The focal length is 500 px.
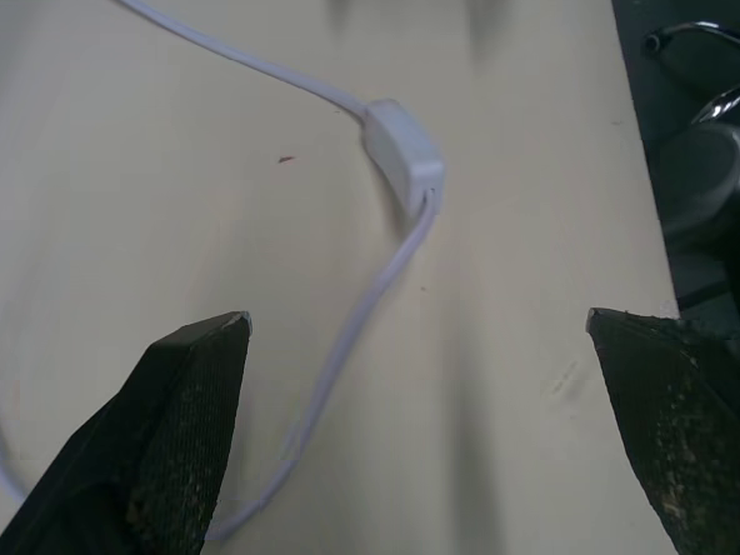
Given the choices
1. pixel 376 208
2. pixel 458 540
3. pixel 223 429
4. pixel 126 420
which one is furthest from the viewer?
pixel 376 208

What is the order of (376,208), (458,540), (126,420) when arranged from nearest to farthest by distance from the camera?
1. (126,420)
2. (458,540)
3. (376,208)

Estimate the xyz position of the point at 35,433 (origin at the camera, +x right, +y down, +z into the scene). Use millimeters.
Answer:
(-113, 53, 167)

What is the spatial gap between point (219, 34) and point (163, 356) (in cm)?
21.7

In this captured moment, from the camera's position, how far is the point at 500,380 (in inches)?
6.97

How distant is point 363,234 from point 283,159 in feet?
0.166

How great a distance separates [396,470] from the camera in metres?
0.164

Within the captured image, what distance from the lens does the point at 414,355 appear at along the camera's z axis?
0.180m

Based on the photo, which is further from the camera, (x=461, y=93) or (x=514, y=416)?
(x=461, y=93)

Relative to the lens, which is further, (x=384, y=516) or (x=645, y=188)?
(x=645, y=188)

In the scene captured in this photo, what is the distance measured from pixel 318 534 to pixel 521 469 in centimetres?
7.0

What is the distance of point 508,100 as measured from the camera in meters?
0.231

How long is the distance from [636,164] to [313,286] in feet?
0.510

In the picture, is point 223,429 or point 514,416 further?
point 514,416

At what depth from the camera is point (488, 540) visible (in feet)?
0.508

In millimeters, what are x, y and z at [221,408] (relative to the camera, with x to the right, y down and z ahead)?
(-25, 23, 85)

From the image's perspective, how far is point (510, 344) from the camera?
0.183 metres

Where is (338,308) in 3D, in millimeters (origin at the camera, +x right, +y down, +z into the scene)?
(-12, 12, 186)

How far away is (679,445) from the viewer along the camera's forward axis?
70 mm

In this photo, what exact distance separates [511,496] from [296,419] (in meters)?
0.076

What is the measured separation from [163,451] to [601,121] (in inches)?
9.20

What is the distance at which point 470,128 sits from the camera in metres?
0.223

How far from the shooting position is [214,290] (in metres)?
0.189
